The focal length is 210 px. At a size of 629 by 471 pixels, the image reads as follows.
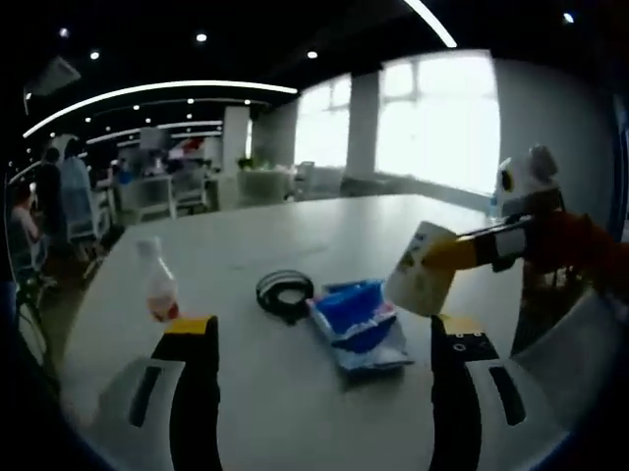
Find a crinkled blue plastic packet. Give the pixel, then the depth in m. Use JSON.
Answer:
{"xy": [359, 322], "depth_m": 0.297}

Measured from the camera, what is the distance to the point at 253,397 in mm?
181

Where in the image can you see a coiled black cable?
(285, 293)

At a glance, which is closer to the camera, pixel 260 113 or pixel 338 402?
pixel 338 402

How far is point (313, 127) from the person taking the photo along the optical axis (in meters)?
3.83

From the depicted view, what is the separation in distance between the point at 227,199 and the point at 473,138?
3289 mm

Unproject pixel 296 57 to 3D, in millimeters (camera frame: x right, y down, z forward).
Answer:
(-450, -2940, 2627)

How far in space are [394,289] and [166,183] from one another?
2.36m

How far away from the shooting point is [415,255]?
17.5 centimetres

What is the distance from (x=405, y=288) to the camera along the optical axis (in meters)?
0.17

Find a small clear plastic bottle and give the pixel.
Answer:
(156, 281)

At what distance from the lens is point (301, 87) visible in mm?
3838

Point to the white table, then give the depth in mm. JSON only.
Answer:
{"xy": [294, 392], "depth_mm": 198}

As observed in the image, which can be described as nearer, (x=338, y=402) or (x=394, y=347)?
(x=338, y=402)

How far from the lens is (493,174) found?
1.56 meters

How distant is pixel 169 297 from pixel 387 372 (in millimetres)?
307

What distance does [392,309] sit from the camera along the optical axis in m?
0.33

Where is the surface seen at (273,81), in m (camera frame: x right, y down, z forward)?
(-1.049, -3.174, 3.559)

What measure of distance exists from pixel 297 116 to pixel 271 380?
4869mm

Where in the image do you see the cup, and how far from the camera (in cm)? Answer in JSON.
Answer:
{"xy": [422, 270], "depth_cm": 16.8}

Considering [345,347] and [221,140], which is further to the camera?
[221,140]

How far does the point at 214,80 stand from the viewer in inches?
104.63
